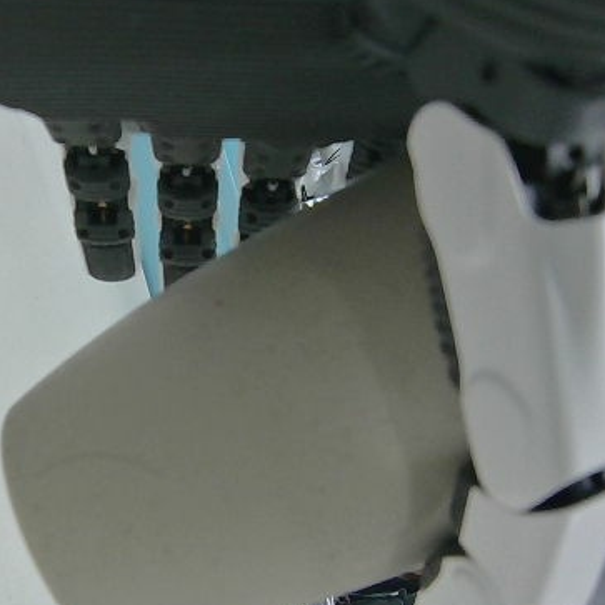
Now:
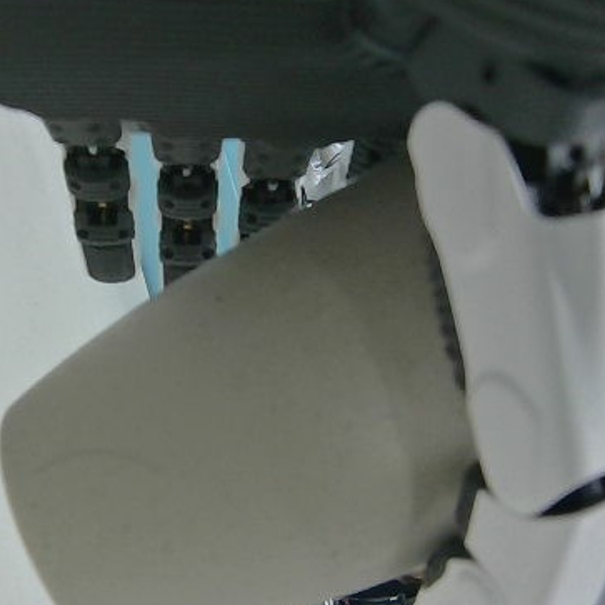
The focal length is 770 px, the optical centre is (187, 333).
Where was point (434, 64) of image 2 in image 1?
on the gripper
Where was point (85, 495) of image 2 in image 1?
[86, 482]
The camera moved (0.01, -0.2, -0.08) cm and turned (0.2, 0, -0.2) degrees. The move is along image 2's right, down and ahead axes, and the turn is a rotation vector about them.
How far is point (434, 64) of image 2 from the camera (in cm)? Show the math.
Same point in image 1: it moves with the camera, so can't triangulate
Estimated depth ≈ 7.6 cm
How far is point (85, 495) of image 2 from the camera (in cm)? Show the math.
Same point in image 1: (86, 482)
Lens distortion: small
With the camera's turn undone = (86, 482) rotated by (-0.2, 0, 0.2) degrees = (85, 484)
Parallax in y = 484 - 495 = -11 px
Pixels from centre = 484 - 333 = 151 px
Depth = (focal length * move down - pixels from centre * move ahead) / parallax = (770 * (-0.2) - 151 * (-0.08)) / (-11) = (-154 - (-12.08)) / (-11) = -141.92 / (-11) = 12.9 cm
